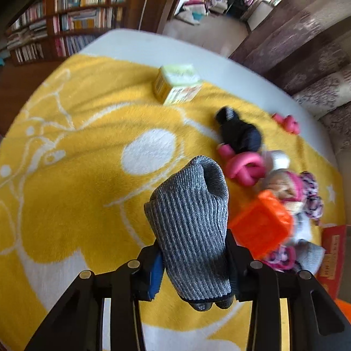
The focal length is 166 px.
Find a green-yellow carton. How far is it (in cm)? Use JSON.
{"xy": [178, 82], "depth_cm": 19.0}
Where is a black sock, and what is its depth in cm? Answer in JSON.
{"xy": [239, 132], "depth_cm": 20.6}
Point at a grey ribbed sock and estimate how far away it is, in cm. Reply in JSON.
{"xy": [193, 216], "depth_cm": 9.8}
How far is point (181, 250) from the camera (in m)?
0.095
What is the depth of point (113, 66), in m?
0.214
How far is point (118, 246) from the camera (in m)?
0.159
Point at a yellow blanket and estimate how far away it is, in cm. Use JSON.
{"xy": [71, 175], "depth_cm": 15.5}
